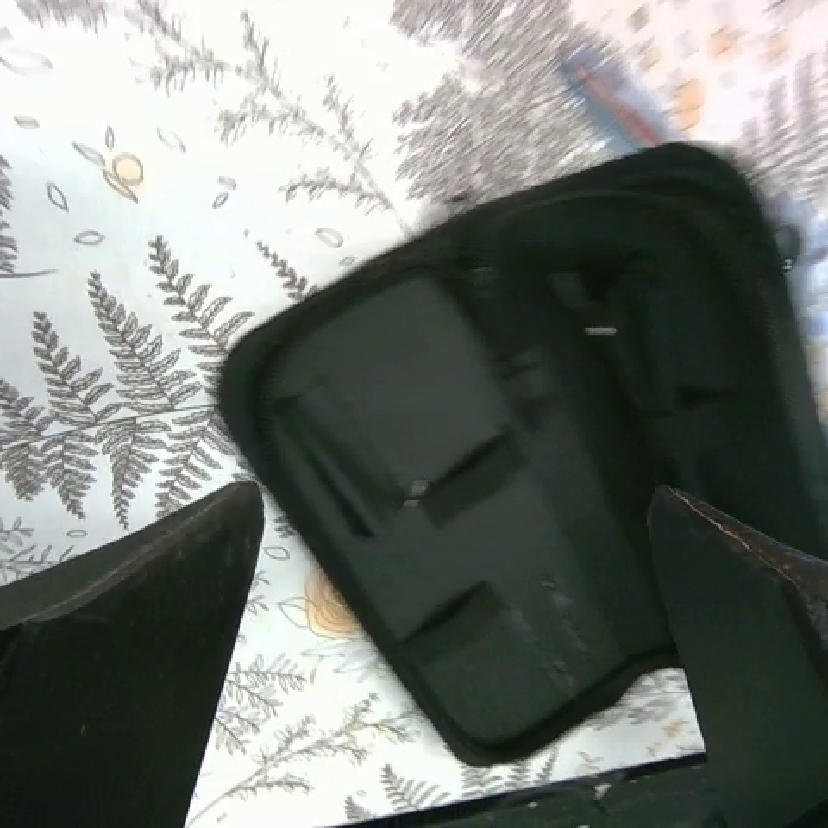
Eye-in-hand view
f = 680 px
1. How far in front of the end effector tip, along its axis, is the black pouch at (466, 421)? In centimetres, please. Leave out the unit.
7.7
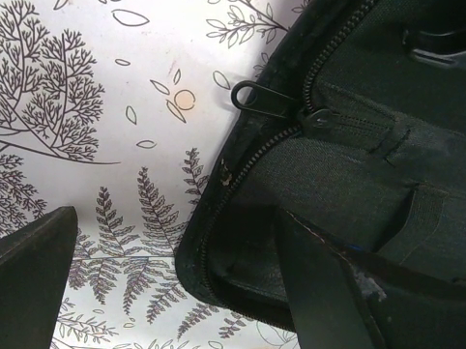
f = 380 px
2. How far in front of the end effector tip, along its axis, is the black pouch at (356, 162)? In centimetres, please. Leave out the unit.
1.2
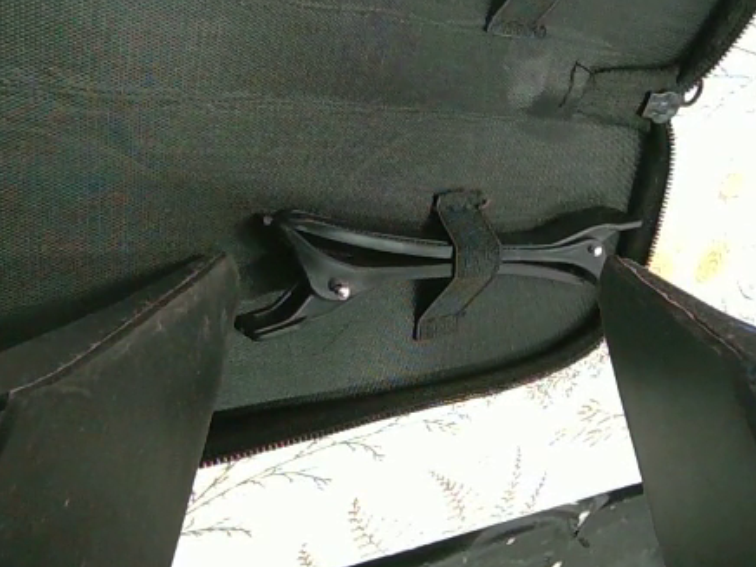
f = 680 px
3. How far in front of the end effector tip, along its axis, is the black pouch at (361, 52)? In centimetres, please. Leave out the unit.
4.1
